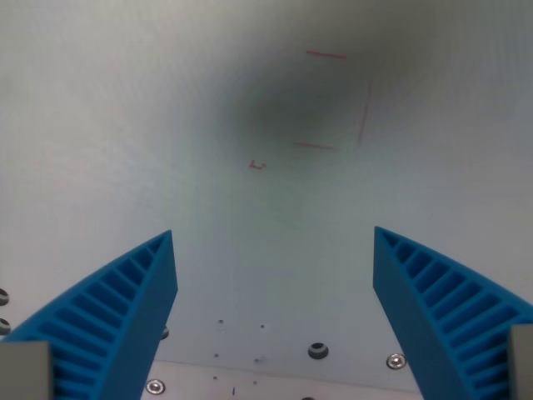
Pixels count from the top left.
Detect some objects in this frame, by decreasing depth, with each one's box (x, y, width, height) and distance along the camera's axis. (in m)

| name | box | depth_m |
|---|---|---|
| metal screw | [146, 379, 20, 16] | 0.469 |
| metal screw | [386, 353, 21, 17] | 0.455 |
| metal screw | [307, 342, 22, 18] | 0.451 |
| metal screw | [0, 318, 11, 18] | 0.447 |
| metal screw | [0, 288, 9, 18] | 0.433 |

